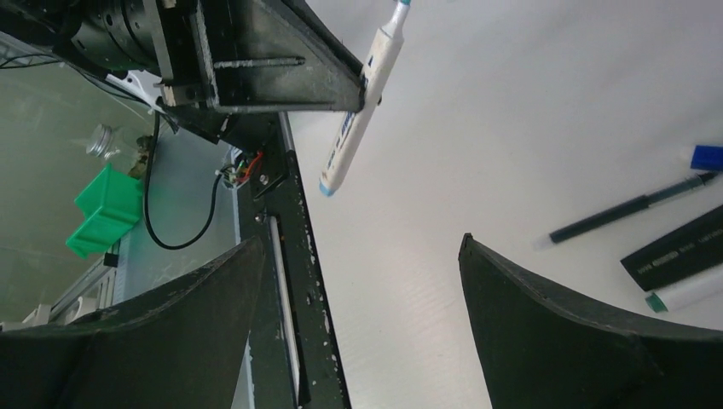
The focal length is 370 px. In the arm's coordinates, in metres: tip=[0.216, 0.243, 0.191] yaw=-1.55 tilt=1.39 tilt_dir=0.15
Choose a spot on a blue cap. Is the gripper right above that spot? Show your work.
Blue cap: at (703, 155)
Spot straight below the gripper: (501, 309)
Gap right in the image: about 0.145 m
Gap up in the image: about 0.077 m
Image right, in the arm's axes = (cos(yaw), sin(yaw)) = (cos(-1.55), sin(-1.55)) = (0.021, -1.000)
Image up, in the arm's axes = (-sin(yaw), cos(yaw)) = (1.000, 0.021)
Move = gap right * image right + gap up * image up = 0.145 * (0.021, -1.000) + 0.077 * (1.000, 0.021) = (0.080, -0.143) m
Target = tip + move = (0.216, 0.243) + (0.080, -0.143) = (0.296, 0.100) m
Length of the move = sqrt(0.080^2 + (-0.143)^2) = 0.164 m
Lined up (within 0.02 m)? 0.164 >= 0.02, so no
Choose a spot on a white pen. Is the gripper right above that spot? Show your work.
White pen: at (387, 43)
Spot straight below the gripper: (501, 309)
Gap right in the image: about 0.029 m (as if seen from straight overhead; perspective puts the point's pixel left of the landing spot)
Gap up in the image: about 0.079 m
Image right, in the arm's axes = (cos(yaw), sin(yaw)) = (cos(-1.55), sin(-1.55)) = (0.021, -1.000)
Image up, in the arm's axes = (-sin(yaw), cos(yaw)) = (1.000, 0.021)
Move = gap right * image right + gap up * image up = 0.029 * (0.021, -1.000) + 0.079 * (1.000, 0.021) = (0.080, -0.027) m
Target = tip + move = (0.216, 0.243) + (0.080, -0.027) = (0.296, 0.216) m
Length of the move = sqrt(0.080^2 + (-0.027)^2) = 0.084 m
Lined up (within 0.02 m)? 0.084 >= 0.02, so no
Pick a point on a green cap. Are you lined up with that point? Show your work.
Green cap: at (654, 300)
Spot straight below the gripper: (501, 309)
Gap right in the image: about 0.096 m
Gap up in the image: about -0.006 m (as if seen from straight overhead; perspective puts the point's pixel above the landing spot)
Image right, in the arm's axes = (cos(yaw), sin(yaw)) = (cos(-1.55), sin(-1.55)) = (0.021, -1.000)
Image up, in the arm's axes = (-sin(yaw), cos(yaw)) = (1.000, 0.021)
Move = gap right * image right + gap up * image up = 0.096 * (0.021, -1.000) + (-0.006) * (1.000, 0.021) = (-0.004, -0.096) m
Target = tip + move = (0.216, 0.243) + (-0.004, -0.096) = (0.212, 0.147) m
Length of the move = sqrt((-0.004)^2 + (-0.096)^2) = 0.096 m
Lined up (within 0.02 m)? 0.096 >= 0.02, so no
